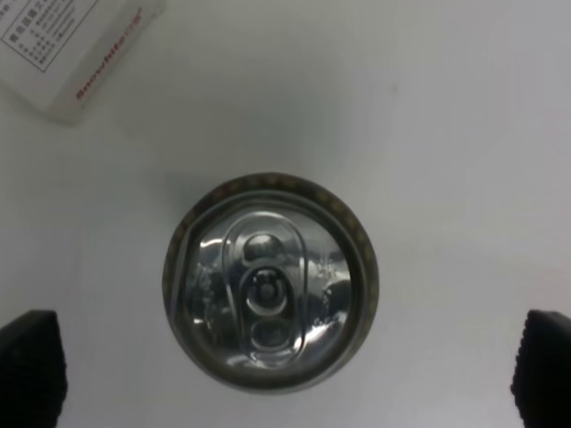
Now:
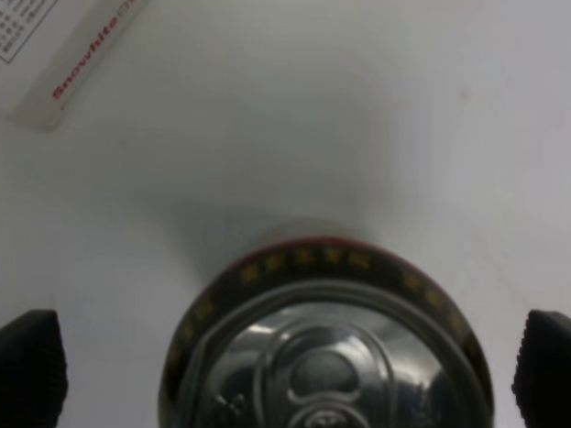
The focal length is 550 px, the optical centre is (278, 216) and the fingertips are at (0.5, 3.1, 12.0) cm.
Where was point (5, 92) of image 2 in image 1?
[41, 94]
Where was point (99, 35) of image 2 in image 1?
[111, 50]
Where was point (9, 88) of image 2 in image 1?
[44, 91]
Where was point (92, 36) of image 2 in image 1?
[105, 51]
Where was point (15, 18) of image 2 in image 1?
[48, 38]
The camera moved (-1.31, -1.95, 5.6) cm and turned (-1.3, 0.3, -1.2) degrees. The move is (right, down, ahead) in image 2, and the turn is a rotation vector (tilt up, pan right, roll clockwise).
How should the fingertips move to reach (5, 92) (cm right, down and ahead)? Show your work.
Same point in image 1: (41, 94)
Lens distortion: small
With the camera's turn undone = (41, 94) rotated by (1.3, -0.3, 1.2) degrees = (39, 76)
Disparity in x = 39 - 5 = 34 px
Pixels from centre = 39 - 278 = -239 px
Depth = (focal length * move right - pixels from centre * move ahead) / disparity = (550 * (-1.31) - (-239) * 5.6) / 34 = (-720.5 - (-1338.4)) / 34 = 617.9 / 34 = 18.2 cm
Right of the camera ~ -8.9 cm
Down from the camera ~ -4.0 cm
Offset = (right, down, depth) - fingertips = (-8.9, -4.0, 18.2) - (0.5, 3.1, 12.0) = (-9.4, -7.1, 6.2) cm
Between the fingers? no
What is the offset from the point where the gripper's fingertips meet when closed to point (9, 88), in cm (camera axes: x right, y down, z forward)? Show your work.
Same point in image 1: (44, 91)
Lens distortion: small
With the camera's turn undone = (44, 91) rotated by (1.3, -0.3, 1.2) degrees = (42, 73)
Disparity in x = 42 - 9 = 33 px
Pixels from centre = 42 - 278 = -236 px
Depth = (focal length * move right - pixels from centre * move ahead) / disparity = (550 * (-1.31) - (-236) * 5.6) / 33 = (-720.5 - (-1321.6)) / 33 = 601.1 / 33 = 18.2 cm
Right of the camera = (x - centre x) * depth / focal length = (9 - 278) * 18.2 / 550 = -8.9 cm
Down from the camera = (y - centre y) * depth / focal length = (88 - 216) * 18.2 / 550 = -4.2 cm
Offset = (right, down, depth) - fingertips = (-8.9, -4.2, 18.2) - (0.5, 3.1, 12.0) = (-9.4, -7.3, 6.2) cm
Between the fingers? no
